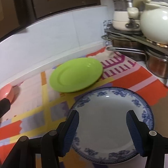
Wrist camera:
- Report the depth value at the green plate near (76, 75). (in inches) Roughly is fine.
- 17 inches.
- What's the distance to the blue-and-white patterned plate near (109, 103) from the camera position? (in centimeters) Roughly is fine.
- 28 centimeters.
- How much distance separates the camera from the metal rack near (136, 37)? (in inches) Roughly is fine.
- 12 inches.
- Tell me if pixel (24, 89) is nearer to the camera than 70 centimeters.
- Yep.
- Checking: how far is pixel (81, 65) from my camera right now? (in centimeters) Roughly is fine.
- 46 centimeters.
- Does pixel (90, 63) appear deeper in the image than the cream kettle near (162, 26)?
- Yep.
